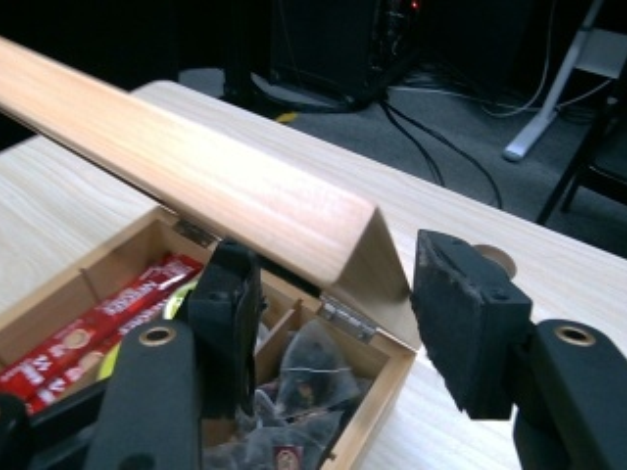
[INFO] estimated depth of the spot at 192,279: 291mm
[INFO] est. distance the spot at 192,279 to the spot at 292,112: 1604mm
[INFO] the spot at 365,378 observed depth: 261mm
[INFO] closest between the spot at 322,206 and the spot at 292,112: the spot at 322,206
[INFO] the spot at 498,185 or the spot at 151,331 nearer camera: the spot at 151,331
